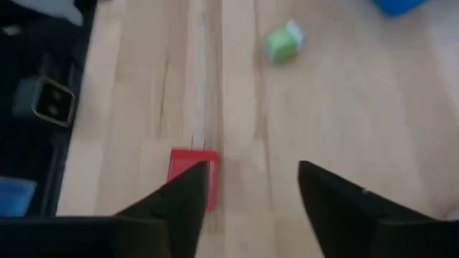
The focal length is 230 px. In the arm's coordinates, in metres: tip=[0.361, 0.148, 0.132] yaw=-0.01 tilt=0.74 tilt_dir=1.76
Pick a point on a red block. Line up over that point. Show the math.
Red block: at (185, 158)
Spot straight below the gripper: (264, 193)
Gap right in the picture ≈ -0.071 m
Gap up in the picture ≈ 0.030 m
Picture right, in the arm's axes = (cos(yaw), sin(yaw)) = (cos(-0.01), sin(-0.01)) = (1.000, -0.010)
Picture up, in the arm's axes = (-sin(yaw), cos(yaw)) = (0.010, 1.000)
Move = gap right · picture right + gap up · picture up = -0.071 · (1.000, -0.010) + 0.030 · (0.010, 1.000) = (-0.071, 0.031) m
Target = tip + move = (0.361, 0.148) + (-0.071, 0.031) = (0.290, 0.179) m
Distance to move = √((-0.071)² + 0.031²) = 0.077 m
Lined up before moving (within 0.02 m)? 0.077 ≥ 0.02, so no
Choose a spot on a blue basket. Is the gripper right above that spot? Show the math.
Blue basket: at (16, 188)
Spot straight below the gripper: (264, 193)
Gap right in the picture ≈ -0.280 m
Gap up in the picture ≈ 0.007 m
Picture right, in the arm's axes = (cos(yaw), sin(yaw)) = (cos(-0.01), sin(-0.01)) = (1.000, -0.010)
Picture up, in the arm's axes = (-sin(yaw), cos(yaw)) = (0.010, 1.000)
Move = gap right · picture right + gap up · picture up = -0.280 · (1.000, -0.010) + 0.007 · (0.010, 1.000) = (-0.280, 0.010) m
Target = tip + move = (0.361, 0.148) + (-0.280, 0.010) = (0.081, 0.158) m
Distance to move = √((-0.280)² + 0.010²) = 0.280 m
Lined up (within 0.02 m)? 0.280 ≥ 0.02, so no
